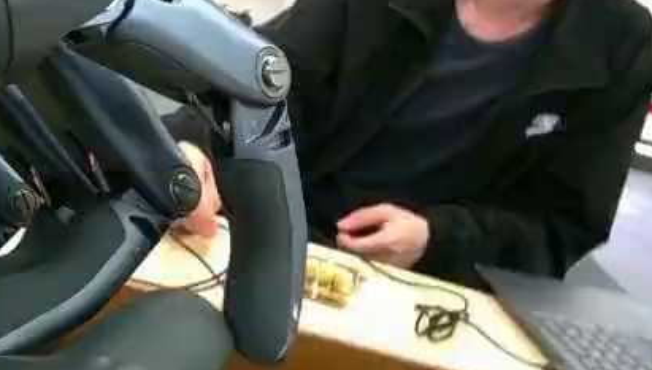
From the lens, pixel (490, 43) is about 85.0 centimeters away.
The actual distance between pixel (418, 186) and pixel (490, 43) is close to 19.1 centimeters.
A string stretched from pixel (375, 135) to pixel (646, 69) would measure 32.2 centimeters.
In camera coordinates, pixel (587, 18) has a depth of 84.3 centimeters.
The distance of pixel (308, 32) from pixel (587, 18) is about 32.4 centimeters.
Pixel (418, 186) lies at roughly 88.6 centimeters from the camera.
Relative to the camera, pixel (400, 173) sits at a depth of 88.4 centimeters.
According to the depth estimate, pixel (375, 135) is 87.0 centimeters from the camera.
